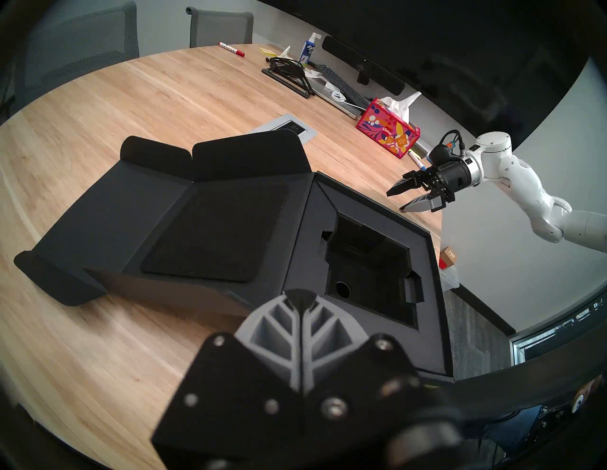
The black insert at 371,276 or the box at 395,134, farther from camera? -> the box
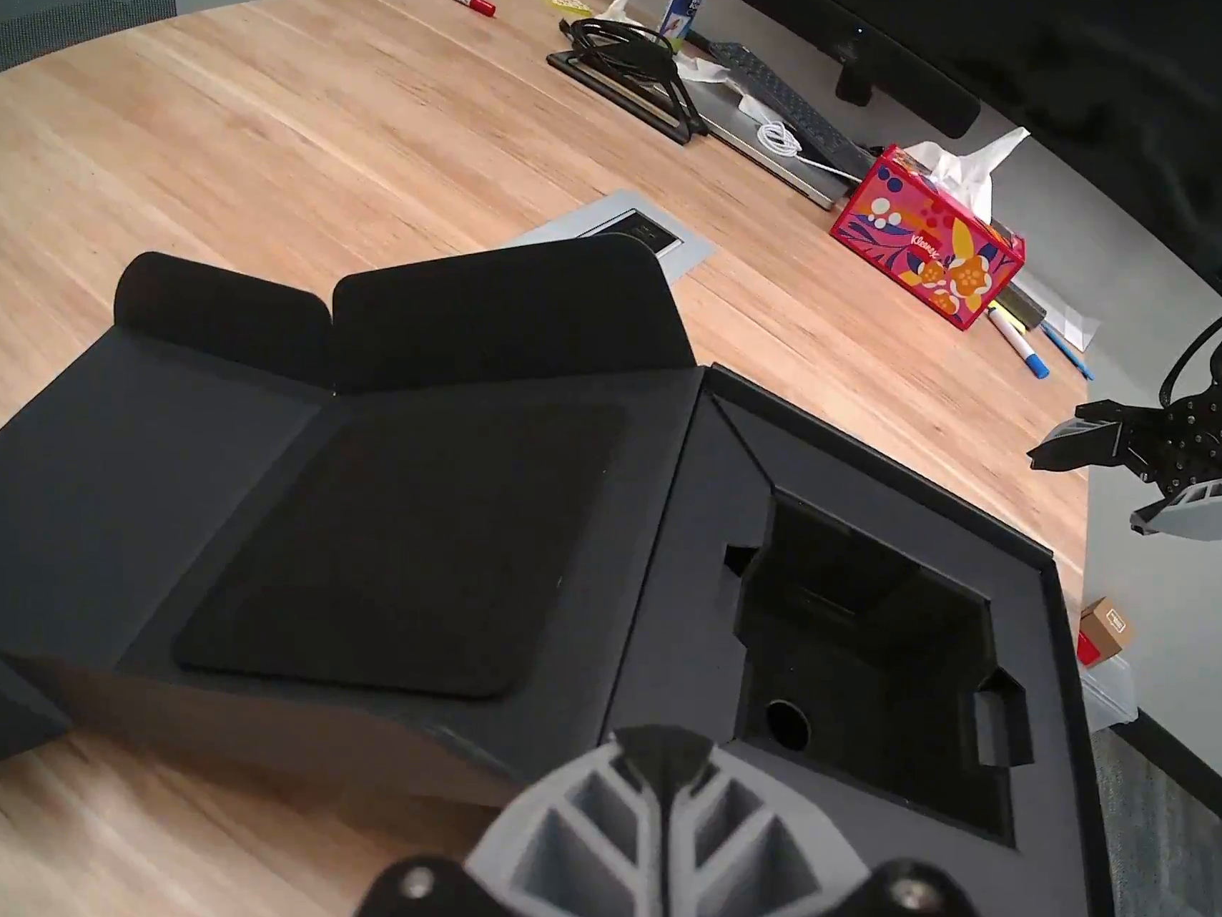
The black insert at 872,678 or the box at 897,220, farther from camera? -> the box
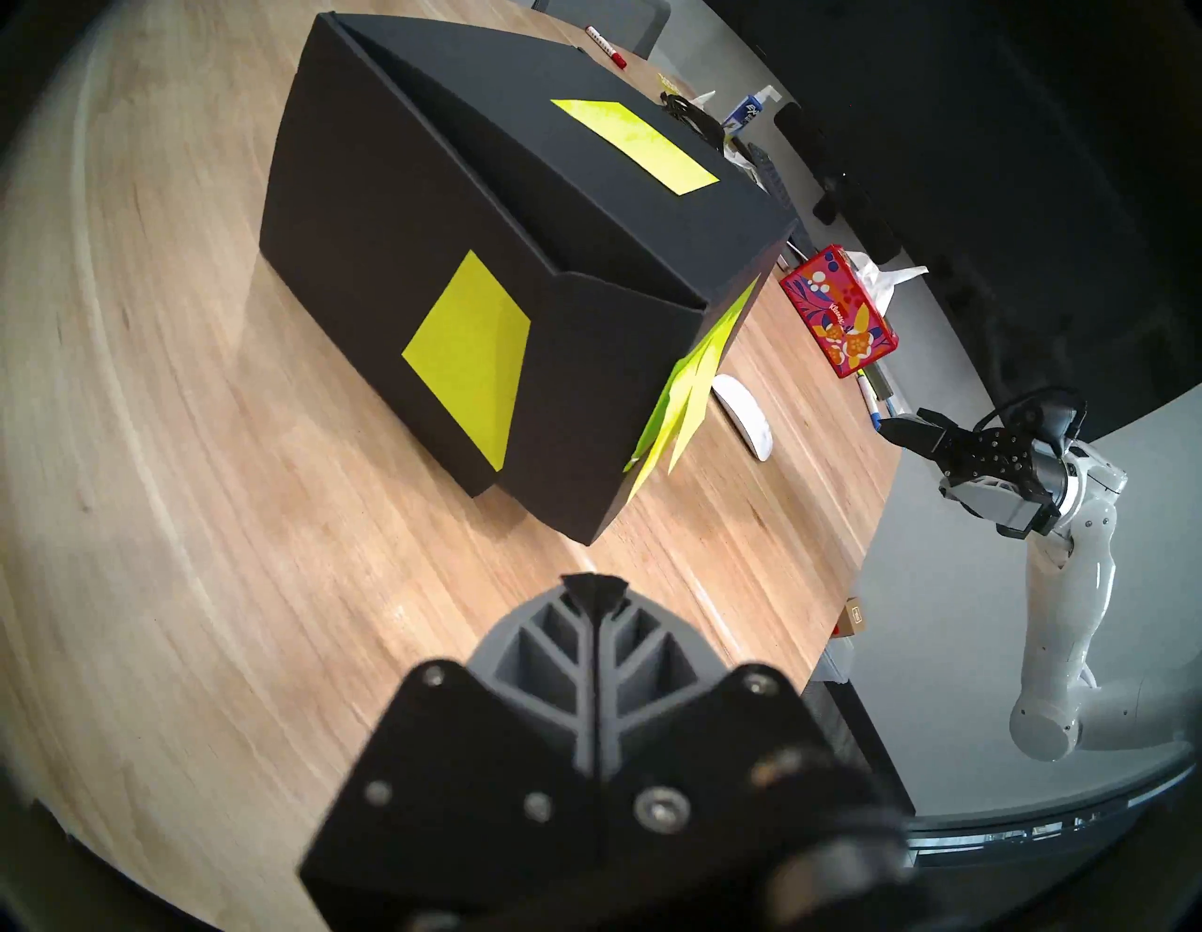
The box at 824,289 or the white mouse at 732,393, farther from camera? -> the box
